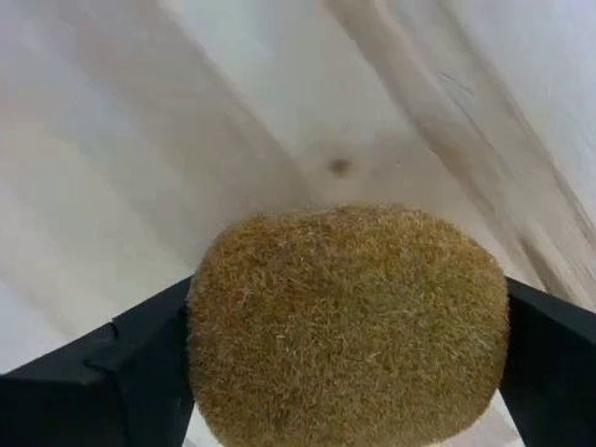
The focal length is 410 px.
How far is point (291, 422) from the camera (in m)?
0.073
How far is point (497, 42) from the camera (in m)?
0.104
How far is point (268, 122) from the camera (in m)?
0.109
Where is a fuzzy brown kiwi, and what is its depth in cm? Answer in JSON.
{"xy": [349, 299], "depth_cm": 7.1}
